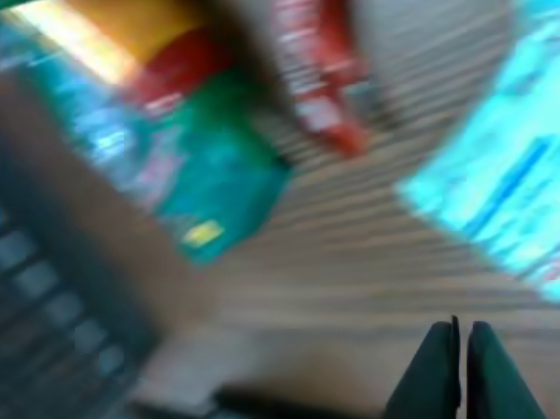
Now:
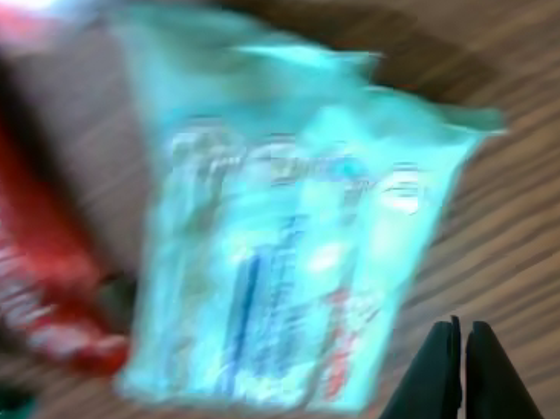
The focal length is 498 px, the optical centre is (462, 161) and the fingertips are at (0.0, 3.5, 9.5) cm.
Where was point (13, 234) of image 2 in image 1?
[319, 20]
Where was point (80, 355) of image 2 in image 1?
[329, 132]
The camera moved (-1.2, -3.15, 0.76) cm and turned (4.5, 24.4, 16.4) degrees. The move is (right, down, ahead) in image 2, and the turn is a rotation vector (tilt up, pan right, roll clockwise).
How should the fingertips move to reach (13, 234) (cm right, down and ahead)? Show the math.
Same point in image 1: (319, 20)
Lens distortion: small
Without the rotation = (319, 20) rotated by (-4.5, -24.4, -16.4) degrees = (4, 122)
Disparity in y = 122 - 234 = -112 px
Pixels from centre = 122 - 161 = -39 px
Depth = (focal length * move down - pixels from centre * move ahead) / disparity = (498 * (-3.15) - (-39) * 0.76) / (-112) = (-1568.7 - (-29.64)) / (-112) = -1539.06 / (-112) = 13.7 cm
Right of the camera ~ -12.5 cm
Down from the camera ~ 2.1 cm
From the fingertips = (right, down, depth) - fingertips = (-12.5, 2.1, 13.7) - (0.0, 3.5, 9.5) = (-12.5, -1.4, 4.2) cm
Would the fingertips close on that exact spot? no
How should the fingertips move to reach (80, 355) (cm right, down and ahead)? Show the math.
Same point in image 1: (329, 132)
Lens distortion: small
Without the rotation = (329, 132) rotated by (-4.5, -24.4, -16.4) degrees = (59, 253)
Disparity in y = 253 - 355 = -102 px
Pixels from centre = 253 - 161 = 92 px
Depth = (focal length * move down - pixels from centre * move ahead) / disparity = (498 * (-3.15) - 92 * 0.76) / (-102) = (-1568.7 - 69.92) / (-102) = -1638.62 / (-102) = 16.1 cm
Right of the camera ~ -12.5 cm
Down from the camera ~ 6.4 cm
From the fingertips = (right, down, depth) - fingertips = (-12.5, 6.4, 16.1) - (0.0, 3.5, 9.5) = (-12.5, 2.9, 6.6) cm
Would the fingertips close on that exact spot? no
